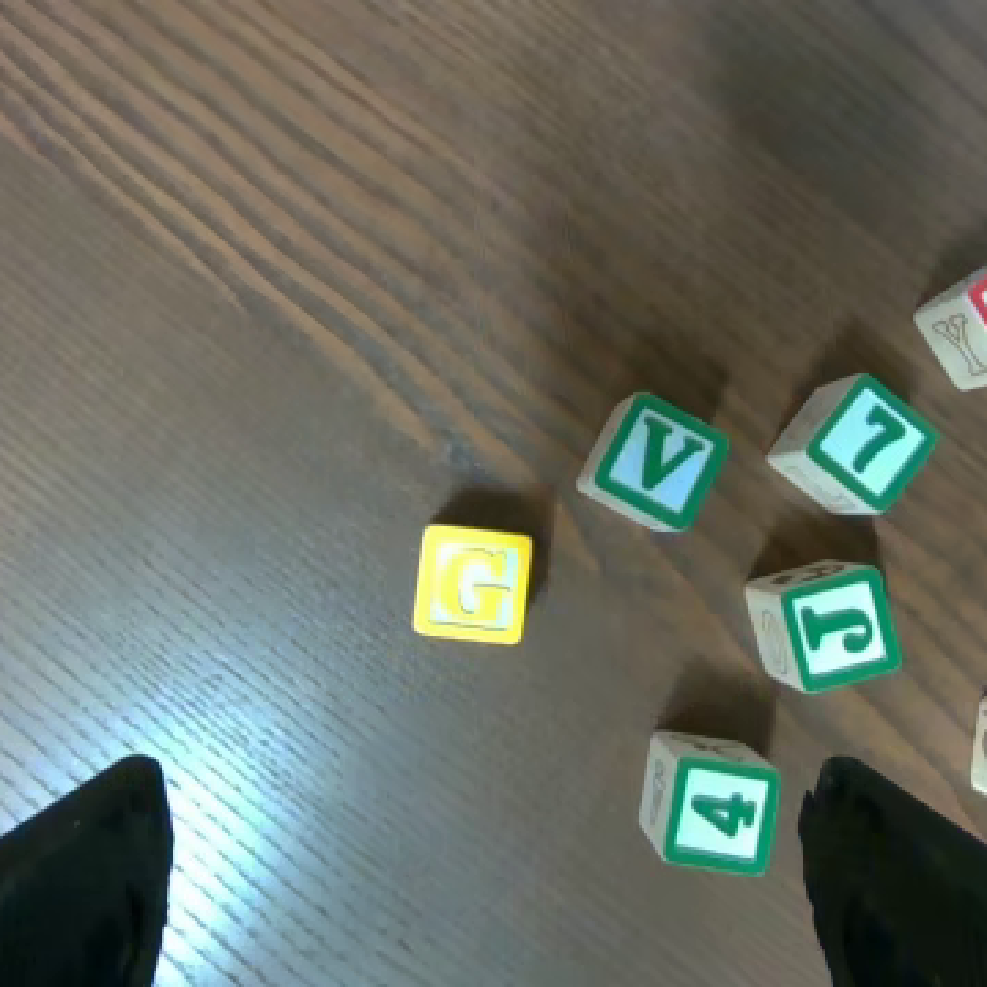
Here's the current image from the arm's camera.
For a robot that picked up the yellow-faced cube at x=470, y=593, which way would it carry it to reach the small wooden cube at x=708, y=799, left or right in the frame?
right
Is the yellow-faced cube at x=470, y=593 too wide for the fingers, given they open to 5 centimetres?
no
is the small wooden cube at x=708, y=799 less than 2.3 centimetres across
no
